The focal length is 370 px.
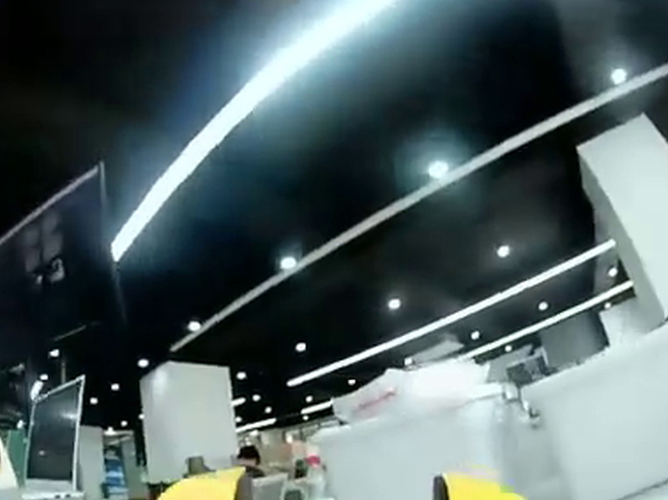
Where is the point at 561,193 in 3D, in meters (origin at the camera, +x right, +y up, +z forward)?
(2.245, 0.629, 3.225)

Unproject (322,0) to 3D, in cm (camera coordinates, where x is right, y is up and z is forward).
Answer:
(-7.3, 128.8, 161.2)

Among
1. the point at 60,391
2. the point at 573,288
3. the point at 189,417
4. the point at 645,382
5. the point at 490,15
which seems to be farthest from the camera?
the point at 573,288

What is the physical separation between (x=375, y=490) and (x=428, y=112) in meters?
2.35

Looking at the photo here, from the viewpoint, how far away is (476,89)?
2247 mm

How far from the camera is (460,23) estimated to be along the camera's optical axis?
1.84 m

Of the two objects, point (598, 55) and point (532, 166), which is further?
point (532, 166)

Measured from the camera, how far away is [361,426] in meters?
0.68

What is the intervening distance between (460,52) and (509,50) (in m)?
0.35

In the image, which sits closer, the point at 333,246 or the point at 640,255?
the point at 640,255

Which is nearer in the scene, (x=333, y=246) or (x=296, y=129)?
(x=296, y=129)

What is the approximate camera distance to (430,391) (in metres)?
0.64

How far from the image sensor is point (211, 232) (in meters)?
3.07

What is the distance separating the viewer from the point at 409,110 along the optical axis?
2386mm

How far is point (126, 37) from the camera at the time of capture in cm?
153.7

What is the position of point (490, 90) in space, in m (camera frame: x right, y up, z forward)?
(1.049, 1.127, 2.258)

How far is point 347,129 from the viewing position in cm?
248.1

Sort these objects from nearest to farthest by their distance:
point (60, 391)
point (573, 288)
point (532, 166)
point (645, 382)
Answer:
point (645, 382) → point (60, 391) → point (532, 166) → point (573, 288)

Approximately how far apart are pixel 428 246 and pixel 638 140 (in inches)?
89.84

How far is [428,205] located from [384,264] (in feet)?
2.90

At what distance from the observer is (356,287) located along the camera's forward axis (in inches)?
161.39

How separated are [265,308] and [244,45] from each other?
301.0 centimetres

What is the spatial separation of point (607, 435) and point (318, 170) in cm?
255.2
